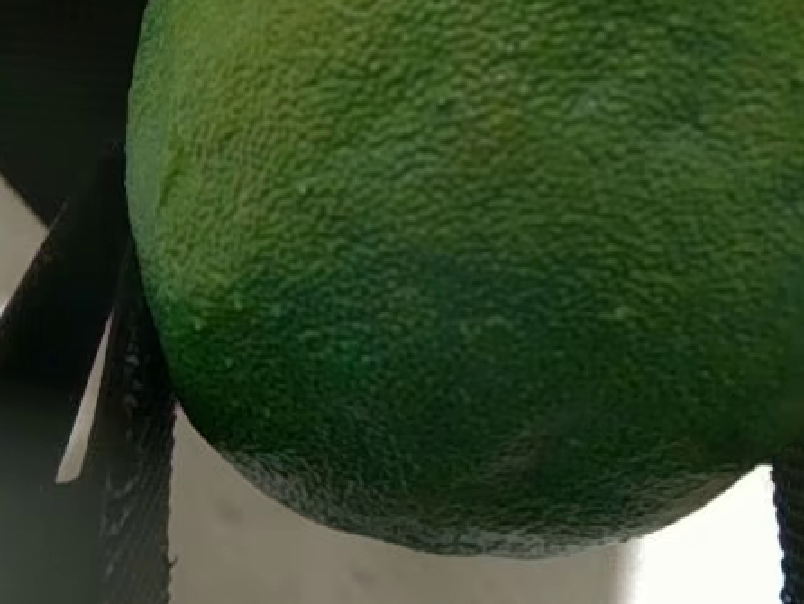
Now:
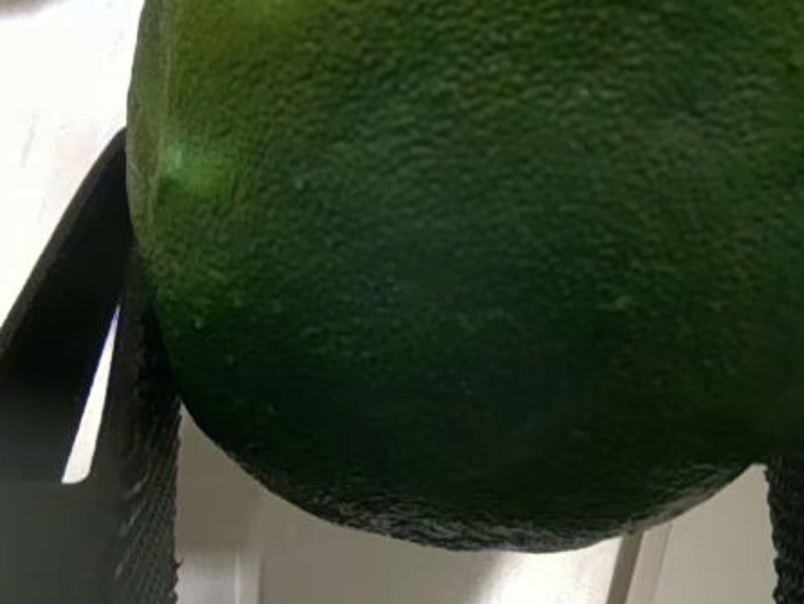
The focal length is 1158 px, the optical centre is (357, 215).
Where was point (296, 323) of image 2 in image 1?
on the gripper
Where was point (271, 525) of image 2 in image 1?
out of view
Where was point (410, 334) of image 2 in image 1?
on the gripper
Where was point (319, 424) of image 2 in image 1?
on the gripper
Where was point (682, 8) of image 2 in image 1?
on the gripper
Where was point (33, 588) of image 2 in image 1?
on the gripper
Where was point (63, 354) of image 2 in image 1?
on the gripper
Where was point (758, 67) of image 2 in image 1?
on the gripper
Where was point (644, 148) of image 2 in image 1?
on the gripper
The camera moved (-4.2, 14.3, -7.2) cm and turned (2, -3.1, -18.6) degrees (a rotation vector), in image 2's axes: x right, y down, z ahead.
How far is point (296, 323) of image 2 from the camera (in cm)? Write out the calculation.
Match in image 1: it moves with the camera, so can't triangulate
Estimated depth ≈ 7.9 cm
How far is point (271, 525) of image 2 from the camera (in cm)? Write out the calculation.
Match in image 1: out of view, so can't triangulate
Estimated depth ≈ 32.7 cm
